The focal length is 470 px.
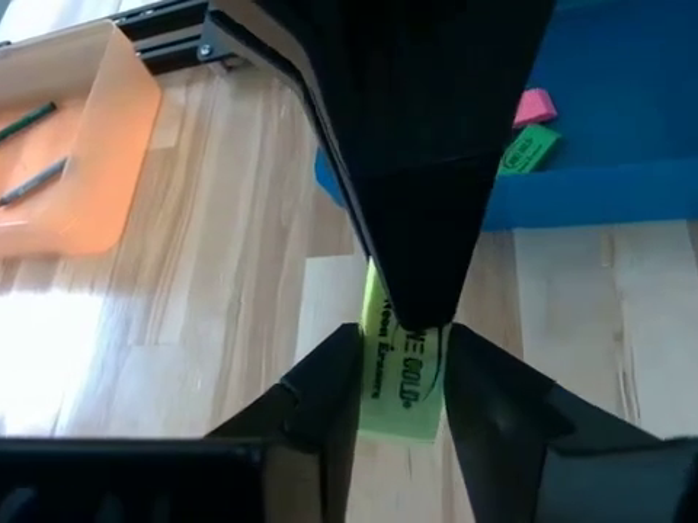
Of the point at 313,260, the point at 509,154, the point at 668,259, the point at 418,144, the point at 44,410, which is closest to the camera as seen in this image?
the point at 418,144

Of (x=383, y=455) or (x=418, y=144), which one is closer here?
(x=418, y=144)

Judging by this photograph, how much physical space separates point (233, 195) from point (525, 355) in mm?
241

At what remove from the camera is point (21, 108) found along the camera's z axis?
1.648ft

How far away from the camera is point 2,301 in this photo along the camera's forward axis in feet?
1.33

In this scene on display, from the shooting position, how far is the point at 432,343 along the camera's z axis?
99 mm

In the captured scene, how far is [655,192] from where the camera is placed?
21.9cm

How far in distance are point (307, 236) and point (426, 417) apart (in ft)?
0.78

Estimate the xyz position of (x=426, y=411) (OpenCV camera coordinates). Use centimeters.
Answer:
(1.7, 3.2, 9.9)

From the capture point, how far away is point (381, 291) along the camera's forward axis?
3.96 inches

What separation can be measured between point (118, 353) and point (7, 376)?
104 millimetres

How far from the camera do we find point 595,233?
10.29 inches

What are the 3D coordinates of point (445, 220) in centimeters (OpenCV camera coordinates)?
(1.6, -0.7, 7.9)

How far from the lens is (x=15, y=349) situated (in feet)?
1.24

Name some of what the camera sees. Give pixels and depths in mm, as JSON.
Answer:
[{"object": "yellow-green eraser", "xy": [397, 381], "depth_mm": 99}]

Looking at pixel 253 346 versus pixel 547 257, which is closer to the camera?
pixel 547 257

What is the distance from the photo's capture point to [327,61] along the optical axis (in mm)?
62

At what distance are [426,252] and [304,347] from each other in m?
0.22
